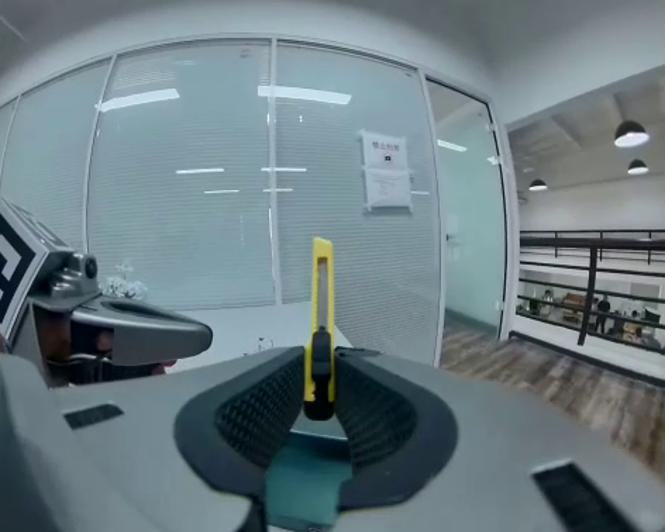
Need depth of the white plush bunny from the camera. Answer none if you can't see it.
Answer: none
How much deeper does the spot at pixel x=496, y=353 sit in the image than the spot at pixel x=403, y=325?
Answer: It's 266 mm farther away.
what is distance of the spot at pixel x=183, y=173 to the camera
Answer: 875 mm, roughly.
